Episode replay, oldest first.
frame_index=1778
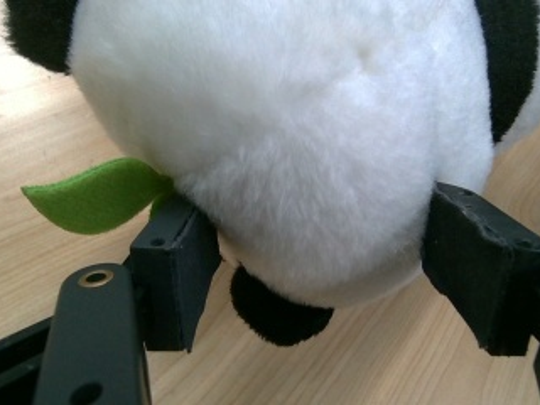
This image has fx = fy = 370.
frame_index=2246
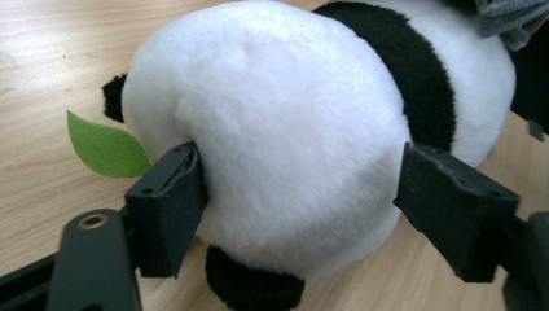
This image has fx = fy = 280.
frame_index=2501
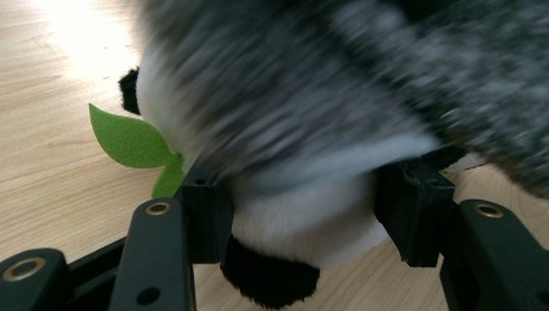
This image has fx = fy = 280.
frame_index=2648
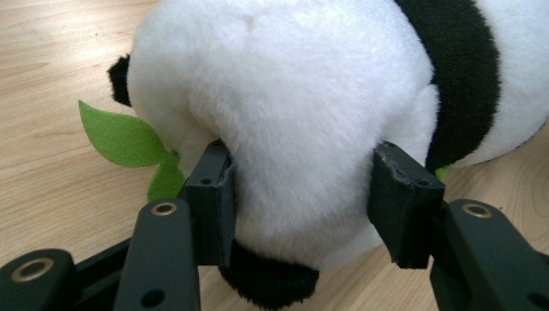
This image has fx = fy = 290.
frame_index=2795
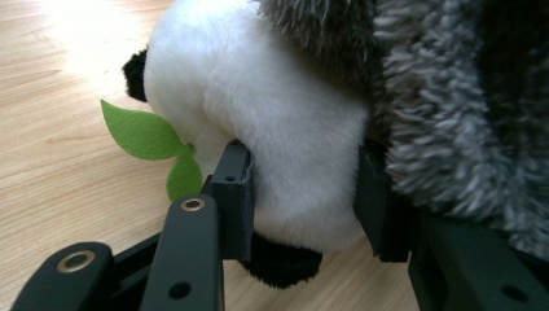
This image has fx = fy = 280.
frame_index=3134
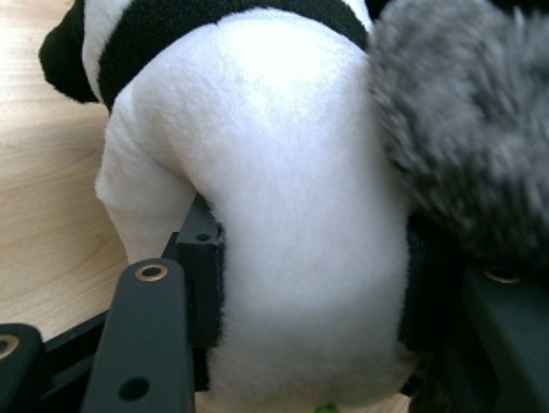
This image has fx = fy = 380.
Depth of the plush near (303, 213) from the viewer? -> It's roughly 8.0 cm from the lens.
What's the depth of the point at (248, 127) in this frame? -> The point at (248, 127) sits about 8.1 cm away.
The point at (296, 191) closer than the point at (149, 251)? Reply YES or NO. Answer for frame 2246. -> NO
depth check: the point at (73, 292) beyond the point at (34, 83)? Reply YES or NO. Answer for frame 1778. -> NO
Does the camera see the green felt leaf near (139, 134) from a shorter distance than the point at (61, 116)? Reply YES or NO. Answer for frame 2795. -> YES
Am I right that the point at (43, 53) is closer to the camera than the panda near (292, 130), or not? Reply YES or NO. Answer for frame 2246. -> NO
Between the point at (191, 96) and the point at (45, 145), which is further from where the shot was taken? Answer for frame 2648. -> The point at (45, 145) is further away.
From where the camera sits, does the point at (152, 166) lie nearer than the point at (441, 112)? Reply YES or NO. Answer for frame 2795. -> NO
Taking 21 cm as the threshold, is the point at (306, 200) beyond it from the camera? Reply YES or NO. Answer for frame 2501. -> NO
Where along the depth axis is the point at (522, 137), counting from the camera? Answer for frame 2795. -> Maybe 6.8 cm.
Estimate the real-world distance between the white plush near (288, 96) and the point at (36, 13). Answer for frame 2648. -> Approximately 23.5 cm.
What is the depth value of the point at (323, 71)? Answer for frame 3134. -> It's about 8.5 cm away.
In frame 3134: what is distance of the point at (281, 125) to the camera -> Roughly 8.1 cm.
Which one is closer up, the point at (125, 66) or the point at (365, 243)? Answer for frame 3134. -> the point at (365, 243)
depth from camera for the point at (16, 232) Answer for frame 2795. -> It's 13.0 cm away.
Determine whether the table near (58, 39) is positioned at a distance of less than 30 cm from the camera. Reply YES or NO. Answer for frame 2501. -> YES
